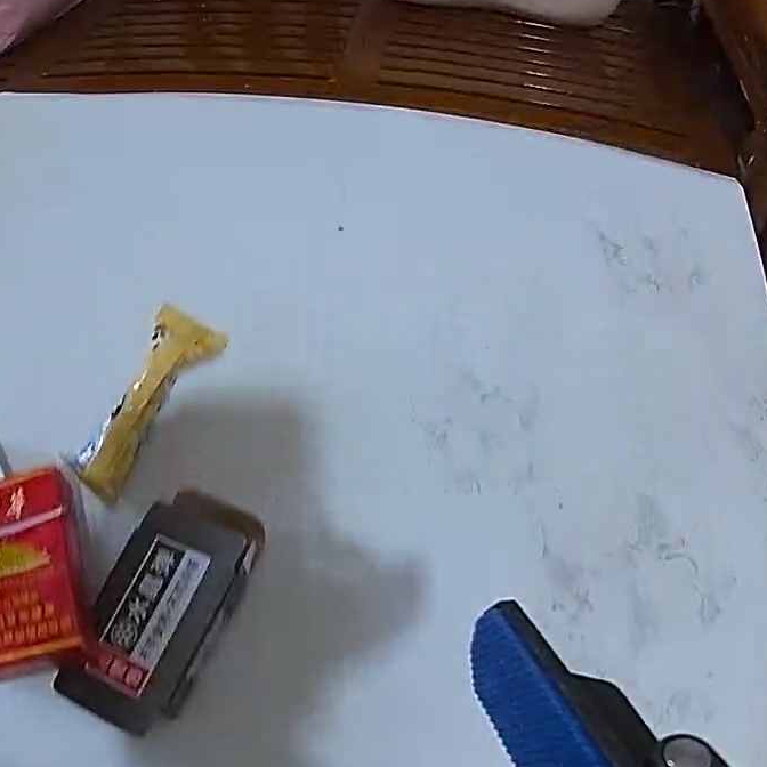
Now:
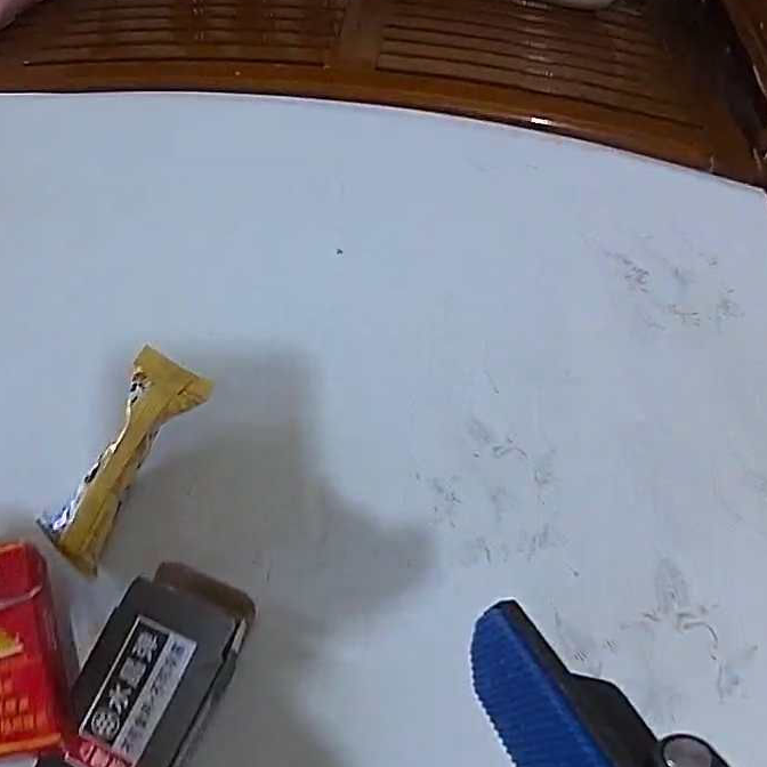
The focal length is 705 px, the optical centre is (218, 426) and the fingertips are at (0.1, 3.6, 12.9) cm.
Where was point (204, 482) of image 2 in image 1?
[218, 423]
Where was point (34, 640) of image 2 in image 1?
[60, 553]
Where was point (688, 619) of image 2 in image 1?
[670, 550]
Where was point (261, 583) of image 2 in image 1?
[270, 510]
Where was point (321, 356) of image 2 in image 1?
[324, 315]
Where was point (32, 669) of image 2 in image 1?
[58, 579]
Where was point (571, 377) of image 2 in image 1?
[554, 335]
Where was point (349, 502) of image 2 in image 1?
[350, 443]
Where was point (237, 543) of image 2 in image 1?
[248, 477]
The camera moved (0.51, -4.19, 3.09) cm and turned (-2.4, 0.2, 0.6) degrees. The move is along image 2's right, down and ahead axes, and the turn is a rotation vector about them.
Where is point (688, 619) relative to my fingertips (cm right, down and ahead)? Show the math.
In image 1: (670, 550)
Lens distortion: too large to triangulate
Depth ≈ 26.1 cm
Right of the camera ≈ 21.6 cm
Down from the camera ≈ 8.9 cm
From the fingertips = (right, down, depth) - fingertips = (21.6, 8.9, 26.1) - (0.1, 3.6, 12.9) = (21.5, 5.3, 13.2) cm
Would closing now pinch that exact spot? no
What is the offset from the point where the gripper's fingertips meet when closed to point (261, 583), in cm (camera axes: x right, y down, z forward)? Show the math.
In image 1: (270, 510)
Lens distortion: small
Corrected for the turn = (270, 510) rotated by (2.4, -0.2, -0.6) degrees = (268, 480)
Disparity in y = 480 - 583 = -103 px
Pixels from centre = 480 - 426 = 54 px
Depth = (focal length * move down - pixels from centre * move ahead) / disparity = (705 * (-4.19) - 54 * 3.09) / (-103) = (-2953.95 - 166.86) / (-103) = -3120.81 / (-103) = 30.3 cm
Right of the camera ≈ 1.9 cm
Down from the camera ≈ 6.9 cm
From the fingertips = (right, down, depth) - fingertips = (1.9, 6.9, 30.3) - (0.1, 3.6, 12.9) = (1.8, 3.3, 17.4) cm
Would closing now pinch that exact spot? no
